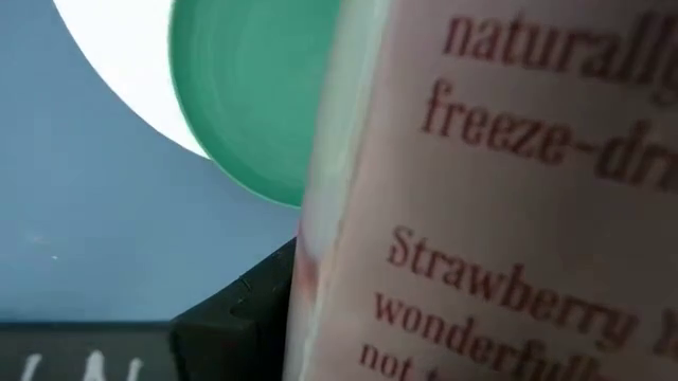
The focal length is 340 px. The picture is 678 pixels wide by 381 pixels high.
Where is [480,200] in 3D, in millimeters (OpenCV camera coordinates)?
(19, 1, 46)

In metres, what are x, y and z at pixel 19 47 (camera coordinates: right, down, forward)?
(-0.234, -0.107, 0.248)

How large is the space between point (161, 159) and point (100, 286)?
5.35 inches

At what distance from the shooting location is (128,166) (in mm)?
294

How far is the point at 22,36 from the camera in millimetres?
247

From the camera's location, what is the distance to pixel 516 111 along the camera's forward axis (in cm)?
4.3

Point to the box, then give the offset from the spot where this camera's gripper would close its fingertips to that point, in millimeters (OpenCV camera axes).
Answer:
(477, 201), offset (8, -18, -63)

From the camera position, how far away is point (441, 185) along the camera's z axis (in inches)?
1.87

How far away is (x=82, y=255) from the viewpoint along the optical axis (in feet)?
0.999

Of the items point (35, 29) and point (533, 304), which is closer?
point (533, 304)

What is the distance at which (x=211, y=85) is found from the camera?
10.79 inches

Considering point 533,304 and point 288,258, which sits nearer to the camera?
point 533,304

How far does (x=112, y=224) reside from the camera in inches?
12.00

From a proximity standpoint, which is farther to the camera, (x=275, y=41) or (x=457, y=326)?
(x=275, y=41)

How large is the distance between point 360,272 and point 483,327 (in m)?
0.019

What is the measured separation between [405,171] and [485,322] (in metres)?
0.024

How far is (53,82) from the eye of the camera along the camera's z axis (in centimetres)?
26.0

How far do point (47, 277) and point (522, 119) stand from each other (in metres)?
0.393
